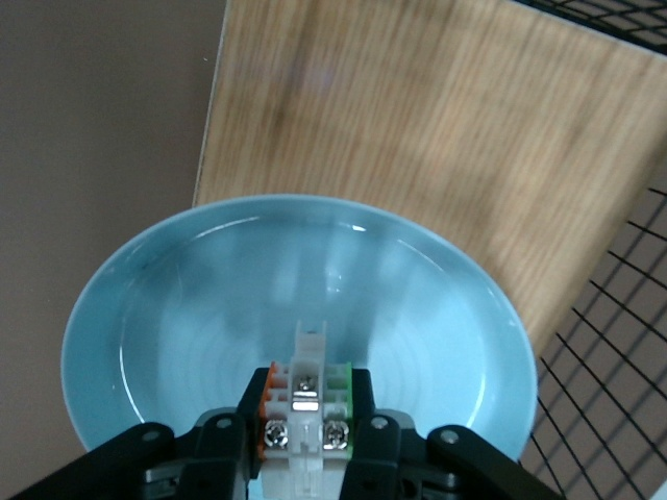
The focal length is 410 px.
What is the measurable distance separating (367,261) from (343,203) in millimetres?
29

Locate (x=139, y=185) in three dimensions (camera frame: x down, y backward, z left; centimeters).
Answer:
(-5.2, -30.4, 14.9)

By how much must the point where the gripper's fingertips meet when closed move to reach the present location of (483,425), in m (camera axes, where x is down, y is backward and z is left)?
(0.010, -0.006, -0.072)

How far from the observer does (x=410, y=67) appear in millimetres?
127

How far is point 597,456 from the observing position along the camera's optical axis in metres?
0.404

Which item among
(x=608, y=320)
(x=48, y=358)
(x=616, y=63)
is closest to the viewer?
(x=616, y=63)

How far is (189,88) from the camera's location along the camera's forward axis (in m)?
0.276

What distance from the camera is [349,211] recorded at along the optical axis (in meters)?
0.126

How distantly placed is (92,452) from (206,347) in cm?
5.8

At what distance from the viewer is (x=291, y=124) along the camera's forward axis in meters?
0.135

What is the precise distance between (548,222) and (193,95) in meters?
0.241

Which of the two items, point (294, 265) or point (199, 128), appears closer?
point (294, 265)

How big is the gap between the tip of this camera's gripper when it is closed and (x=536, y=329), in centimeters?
9.8

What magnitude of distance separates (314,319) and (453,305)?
0.170 feet

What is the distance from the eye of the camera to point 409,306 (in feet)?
0.493

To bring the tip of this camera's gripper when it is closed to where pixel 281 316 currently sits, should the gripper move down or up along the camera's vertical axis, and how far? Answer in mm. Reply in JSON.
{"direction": "up", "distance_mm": 39}

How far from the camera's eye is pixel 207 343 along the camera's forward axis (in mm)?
157

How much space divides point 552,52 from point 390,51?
0.166 ft

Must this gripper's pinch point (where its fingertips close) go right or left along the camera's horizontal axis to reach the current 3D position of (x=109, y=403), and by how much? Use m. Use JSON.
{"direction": "left", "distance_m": 0.076}

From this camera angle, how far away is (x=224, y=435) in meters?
0.111

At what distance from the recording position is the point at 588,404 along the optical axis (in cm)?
37.8

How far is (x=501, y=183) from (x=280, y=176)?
78mm

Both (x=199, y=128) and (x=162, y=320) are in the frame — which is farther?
(x=199, y=128)

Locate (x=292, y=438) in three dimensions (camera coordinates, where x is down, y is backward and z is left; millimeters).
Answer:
(52, -114, 13)

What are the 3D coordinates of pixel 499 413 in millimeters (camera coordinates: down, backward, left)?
(64, -162, -66)

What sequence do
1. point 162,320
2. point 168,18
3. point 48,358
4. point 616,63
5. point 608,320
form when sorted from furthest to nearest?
1. point 48,358
2. point 608,320
3. point 168,18
4. point 162,320
5. point 616,63

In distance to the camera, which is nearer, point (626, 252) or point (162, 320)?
point (162, 320)
